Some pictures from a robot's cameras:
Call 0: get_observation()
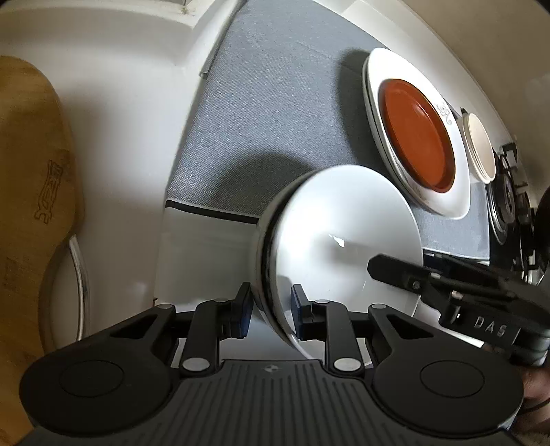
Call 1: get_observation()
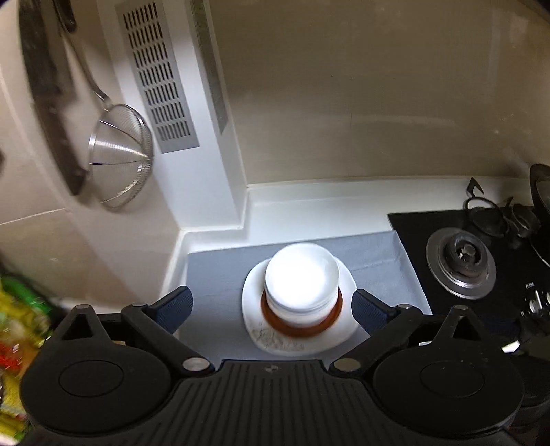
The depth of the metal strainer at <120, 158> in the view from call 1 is 29.9cm.
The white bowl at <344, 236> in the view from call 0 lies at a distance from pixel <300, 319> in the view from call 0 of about 9.9cm.
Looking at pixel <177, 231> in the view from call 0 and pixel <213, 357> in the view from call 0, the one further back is pixel <177, 231> in the view from call 0.
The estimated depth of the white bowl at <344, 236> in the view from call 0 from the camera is 18.9cm.
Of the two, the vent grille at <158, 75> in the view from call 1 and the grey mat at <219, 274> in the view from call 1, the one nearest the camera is the vent grille.
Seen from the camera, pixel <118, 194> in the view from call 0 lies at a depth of 15.5cm.
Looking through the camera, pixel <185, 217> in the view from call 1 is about 55.5cm away.
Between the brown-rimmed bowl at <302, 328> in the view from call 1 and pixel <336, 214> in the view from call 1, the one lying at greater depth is pixel <336, 214> in the view from call 1.
